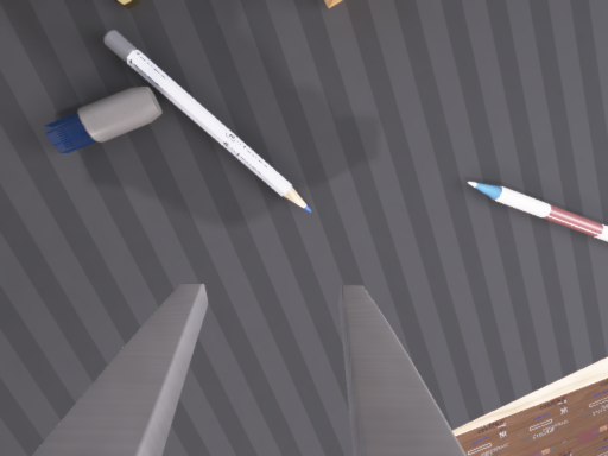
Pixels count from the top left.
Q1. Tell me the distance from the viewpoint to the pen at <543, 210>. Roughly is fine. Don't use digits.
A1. Nineteen centimetres.

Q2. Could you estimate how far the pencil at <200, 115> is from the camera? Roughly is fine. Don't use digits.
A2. Fifteen centimetres.

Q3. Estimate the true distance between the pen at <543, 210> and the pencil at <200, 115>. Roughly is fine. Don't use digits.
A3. Eighteen centimetres.

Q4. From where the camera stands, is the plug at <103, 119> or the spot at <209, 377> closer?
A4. The plug at <103, 119>.

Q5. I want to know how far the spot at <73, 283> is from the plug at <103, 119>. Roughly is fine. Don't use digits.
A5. Eight centimetres.

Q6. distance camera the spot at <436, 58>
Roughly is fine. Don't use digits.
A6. Seventeen centimetres.

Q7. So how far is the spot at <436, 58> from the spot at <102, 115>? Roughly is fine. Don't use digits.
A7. Fifteen centimetres.

